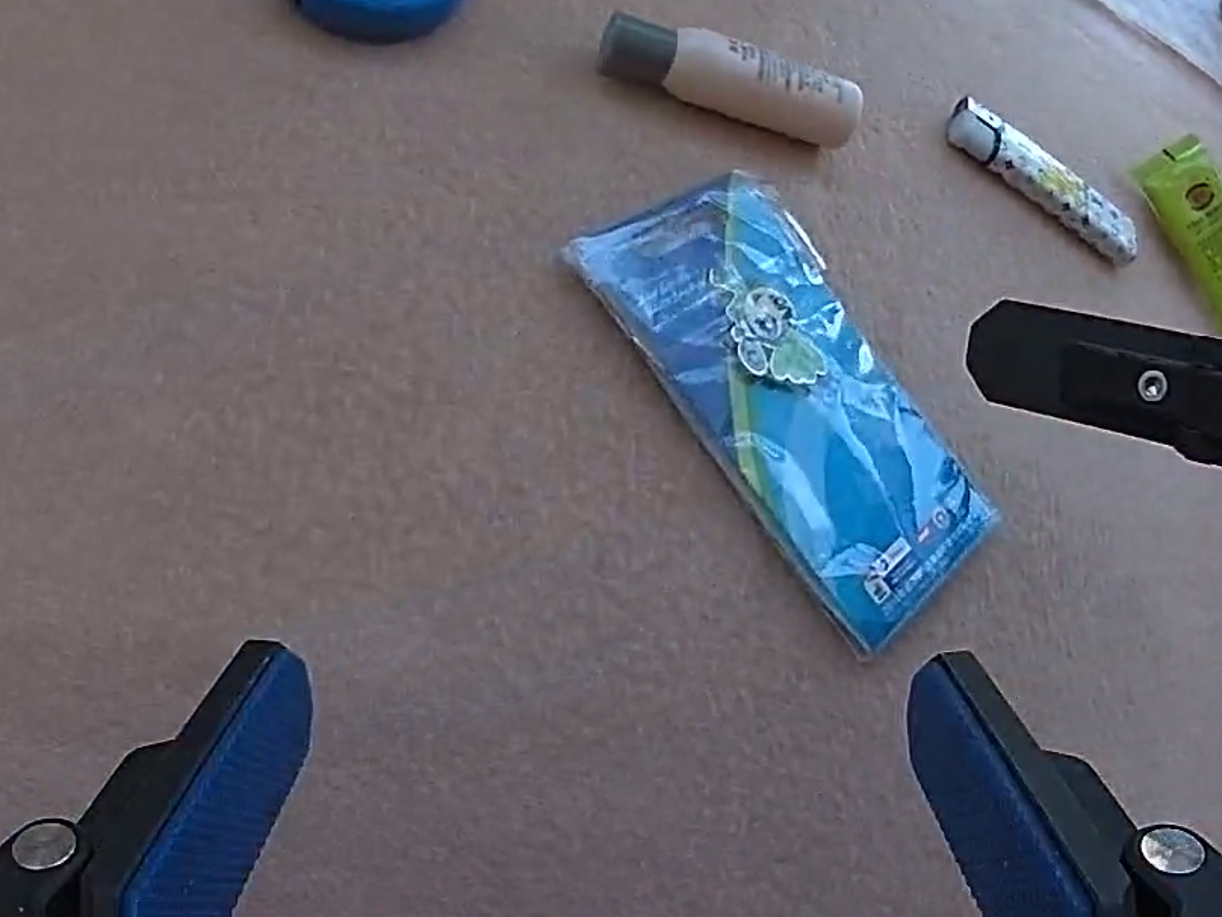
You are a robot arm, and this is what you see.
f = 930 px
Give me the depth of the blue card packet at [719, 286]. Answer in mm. Around 208 millimetres
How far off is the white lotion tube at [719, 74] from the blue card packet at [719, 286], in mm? Around 62 millimetres
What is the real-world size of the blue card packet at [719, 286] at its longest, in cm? Around 10.8 centimetres
